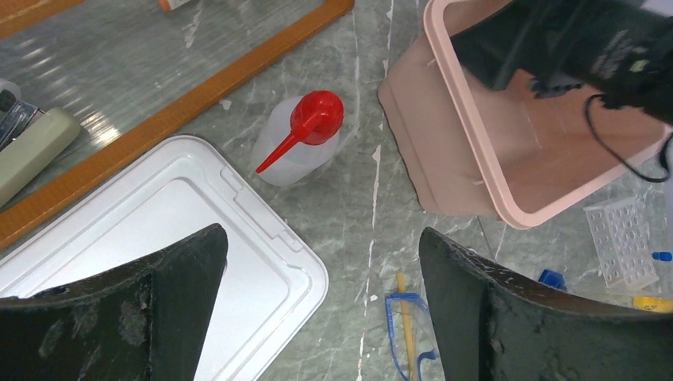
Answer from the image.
range to the white lid at (159, 223) - 29.7 cm
pixel (554, 151) rearward offset from the white red-capped squeeze bottle at (298, 139) - 25.0 cm
pixel (124, 239)/pixel (501, 102) farther from lens - Pixel (501, 102)
range the white lid at (159, 223) to pixel (124, 239) - 2.9 cm
farther item, pixel (352, 294) vs pixel (242, 296) - Pixel (352, 294)
